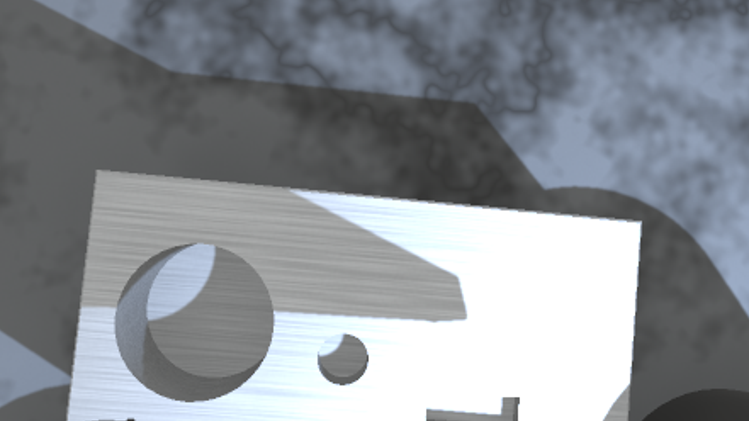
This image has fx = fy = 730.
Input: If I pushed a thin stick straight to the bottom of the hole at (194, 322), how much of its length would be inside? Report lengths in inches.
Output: 1 in
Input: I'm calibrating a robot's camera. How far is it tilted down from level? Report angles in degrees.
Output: 88°
